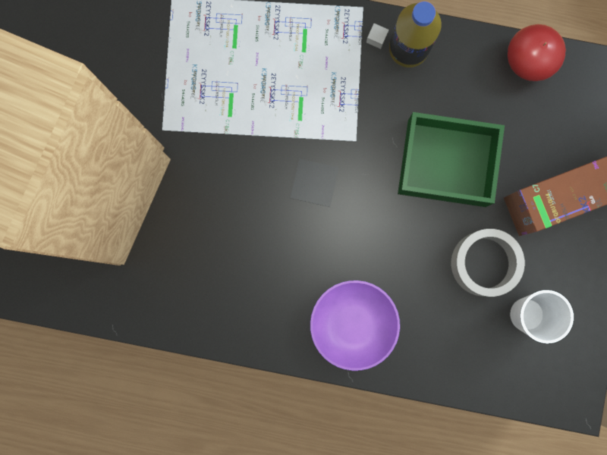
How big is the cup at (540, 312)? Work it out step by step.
True span ≈ 7.8 cm
Edges: (520, 299), (568, 331)
Apparent span = √((568 − 520)² + (331 − 299)²) = 58 px
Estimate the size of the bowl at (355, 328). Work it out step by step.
True span ≈ 13.0 cm
Edges: (355, 280), (355, 369)
Apparent span = 369 − 280 = 89 px
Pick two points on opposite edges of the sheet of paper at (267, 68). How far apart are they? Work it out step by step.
True span ≈ 29.6 cm
Edges: (167, 63), (359, 74)
Apparent span = √((359 − 167)² + (74 − 63)²) = 192 px
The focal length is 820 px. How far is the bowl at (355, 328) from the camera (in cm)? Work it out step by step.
Depth = focal length × true span ÷ apparent span = 820 × 13.0 ÷ 89 = 119.8 cm
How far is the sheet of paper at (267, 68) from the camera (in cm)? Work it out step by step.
Depth = focal length × true span ÷ apparent span = 820 × 29.6 ÷ 192 = 126.4 cm
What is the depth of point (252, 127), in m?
1.257
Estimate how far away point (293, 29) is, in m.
1.269
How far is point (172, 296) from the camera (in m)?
1.237
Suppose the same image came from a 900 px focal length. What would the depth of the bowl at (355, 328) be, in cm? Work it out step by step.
Depth = focal length × true span ÷ apparent span = 900 × 13.0 ÷ 89 = 131.5 cm
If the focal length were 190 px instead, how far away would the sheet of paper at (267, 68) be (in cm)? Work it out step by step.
Depth = focal length × true span ÷ apparent span = 190 × 29.6 ÷ 192 = 29.3 cm
